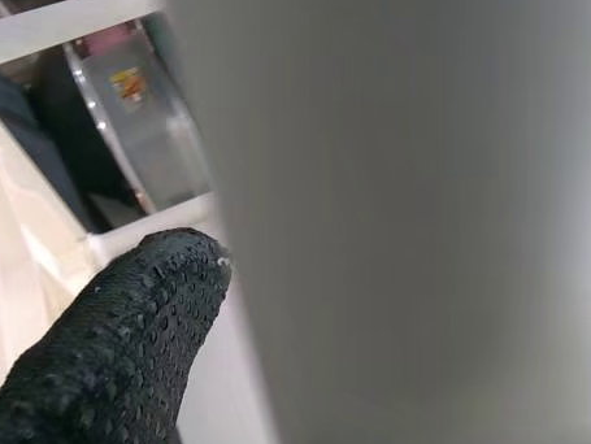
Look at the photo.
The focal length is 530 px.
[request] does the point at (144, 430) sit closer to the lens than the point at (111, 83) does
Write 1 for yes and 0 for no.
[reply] 1
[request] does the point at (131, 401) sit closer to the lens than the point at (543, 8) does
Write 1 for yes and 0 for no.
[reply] 0
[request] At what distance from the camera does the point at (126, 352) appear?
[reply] Roughly 6.6 centimeters.
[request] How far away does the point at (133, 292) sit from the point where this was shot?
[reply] Roughly 7.2 centimeters.
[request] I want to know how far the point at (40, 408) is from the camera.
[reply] Roughly 5.7 centimeters.
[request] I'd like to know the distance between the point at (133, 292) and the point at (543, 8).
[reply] Roughly 6.0 centimeters.
